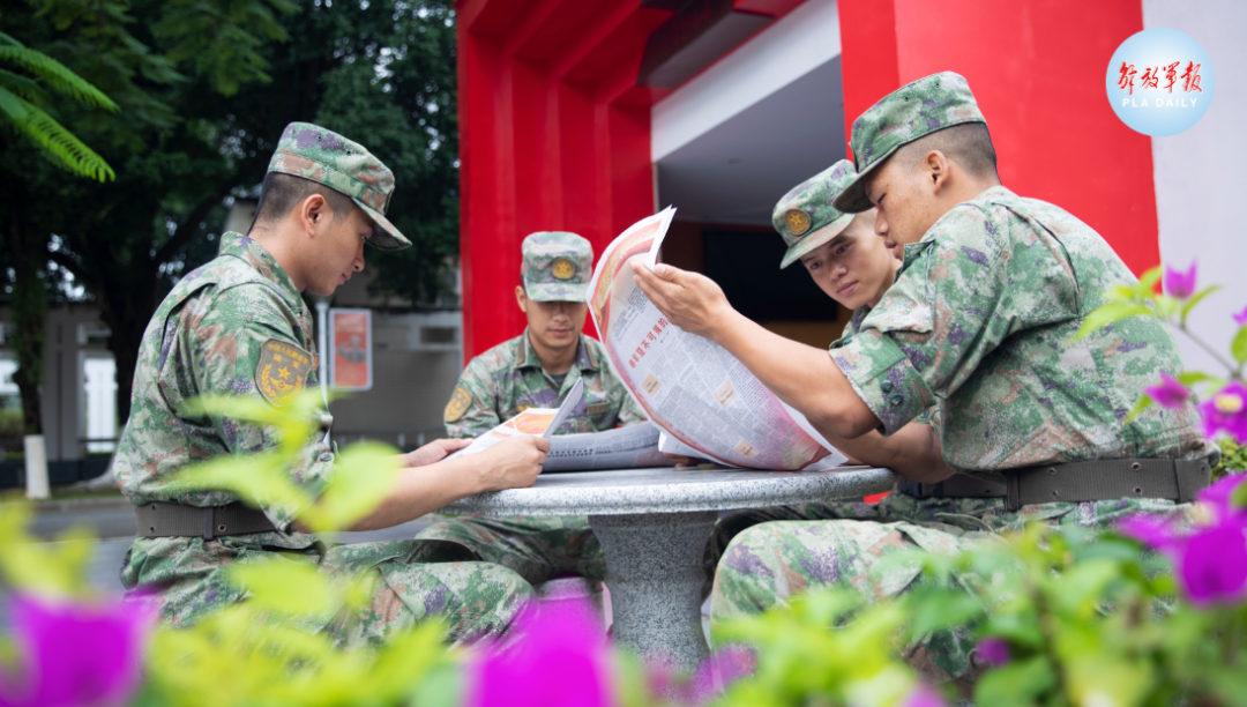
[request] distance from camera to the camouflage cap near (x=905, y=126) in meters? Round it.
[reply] 1.8m
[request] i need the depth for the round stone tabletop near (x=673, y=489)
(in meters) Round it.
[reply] 1.7m
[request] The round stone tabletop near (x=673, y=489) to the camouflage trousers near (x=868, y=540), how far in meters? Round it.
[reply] 0.3m
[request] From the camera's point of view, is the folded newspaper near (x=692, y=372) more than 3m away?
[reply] No
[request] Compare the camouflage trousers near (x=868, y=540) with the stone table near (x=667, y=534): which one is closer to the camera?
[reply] The camouflage trousers
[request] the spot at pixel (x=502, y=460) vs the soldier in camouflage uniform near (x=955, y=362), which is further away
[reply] The spot at pixel (x=502, y=460)
